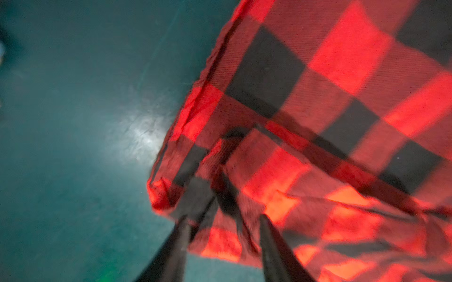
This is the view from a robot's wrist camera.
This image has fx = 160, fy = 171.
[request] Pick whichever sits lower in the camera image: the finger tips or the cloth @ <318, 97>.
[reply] the finger tips
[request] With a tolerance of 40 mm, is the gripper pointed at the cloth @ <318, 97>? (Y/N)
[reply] N
